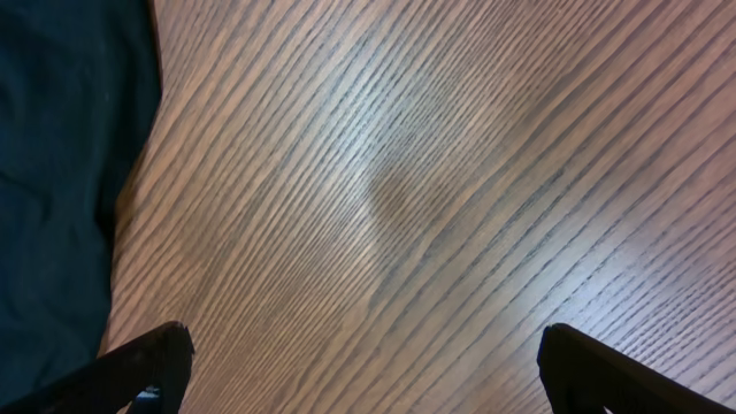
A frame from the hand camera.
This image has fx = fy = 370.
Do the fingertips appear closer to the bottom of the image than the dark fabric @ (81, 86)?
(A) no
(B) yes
B
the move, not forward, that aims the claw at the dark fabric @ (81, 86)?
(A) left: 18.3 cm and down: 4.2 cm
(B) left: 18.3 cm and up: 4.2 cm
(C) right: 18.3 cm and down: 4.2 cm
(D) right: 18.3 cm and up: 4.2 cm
B
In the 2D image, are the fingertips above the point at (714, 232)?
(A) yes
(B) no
B
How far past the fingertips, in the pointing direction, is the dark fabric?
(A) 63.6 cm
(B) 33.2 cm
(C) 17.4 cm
C
